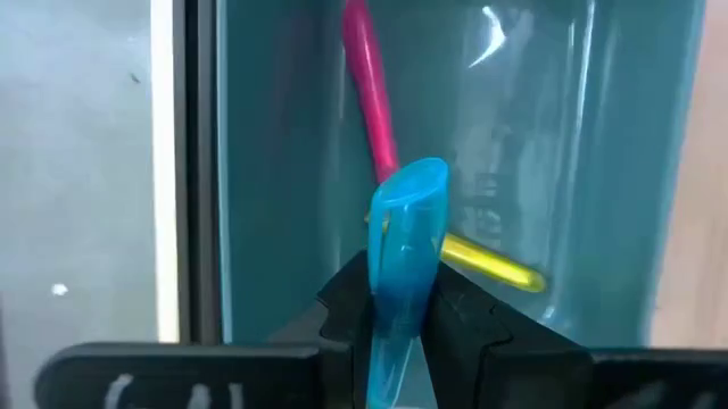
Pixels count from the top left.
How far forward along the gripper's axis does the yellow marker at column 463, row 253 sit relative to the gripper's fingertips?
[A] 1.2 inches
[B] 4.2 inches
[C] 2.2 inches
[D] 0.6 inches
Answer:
C
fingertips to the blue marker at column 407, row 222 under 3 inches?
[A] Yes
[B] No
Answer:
A
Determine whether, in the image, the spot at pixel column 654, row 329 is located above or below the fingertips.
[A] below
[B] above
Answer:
A
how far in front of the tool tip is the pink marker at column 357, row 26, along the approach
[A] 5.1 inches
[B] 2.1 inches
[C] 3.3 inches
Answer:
C
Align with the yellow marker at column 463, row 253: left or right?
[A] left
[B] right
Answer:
B
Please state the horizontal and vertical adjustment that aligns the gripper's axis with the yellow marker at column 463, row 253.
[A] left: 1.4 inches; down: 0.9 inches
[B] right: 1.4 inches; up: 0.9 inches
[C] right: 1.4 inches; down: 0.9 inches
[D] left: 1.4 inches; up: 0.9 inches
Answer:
C
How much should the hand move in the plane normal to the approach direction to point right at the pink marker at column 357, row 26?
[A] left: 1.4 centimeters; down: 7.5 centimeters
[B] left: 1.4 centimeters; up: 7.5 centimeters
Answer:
B
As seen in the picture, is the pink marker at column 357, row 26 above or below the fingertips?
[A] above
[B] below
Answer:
A
